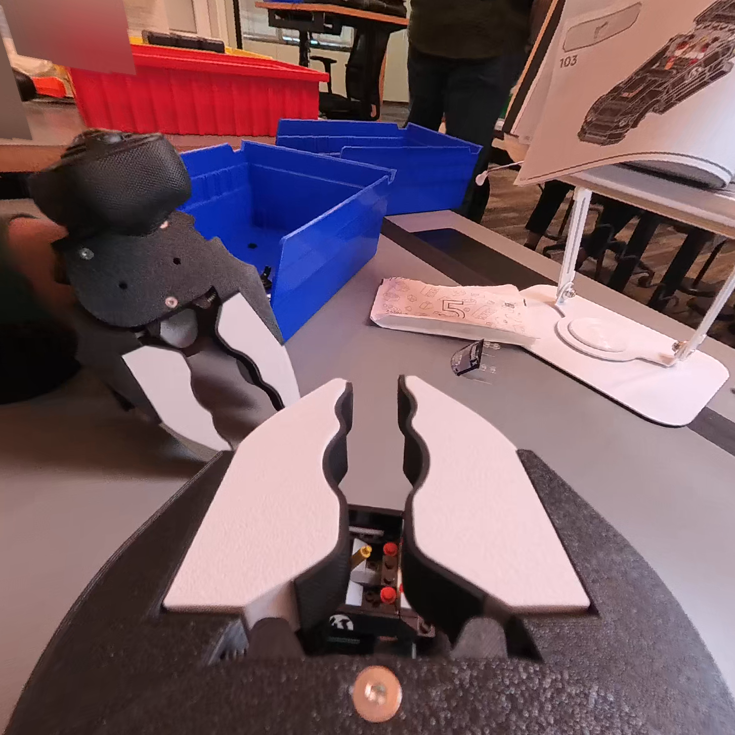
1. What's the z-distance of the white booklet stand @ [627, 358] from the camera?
approx. 15.7 inches
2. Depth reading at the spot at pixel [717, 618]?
approx. 8.0 inches
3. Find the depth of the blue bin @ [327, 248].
approx. 15.5 inches
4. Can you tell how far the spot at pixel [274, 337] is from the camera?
approx. 10.3 inches
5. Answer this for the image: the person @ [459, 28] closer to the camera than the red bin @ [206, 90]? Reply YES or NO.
NO
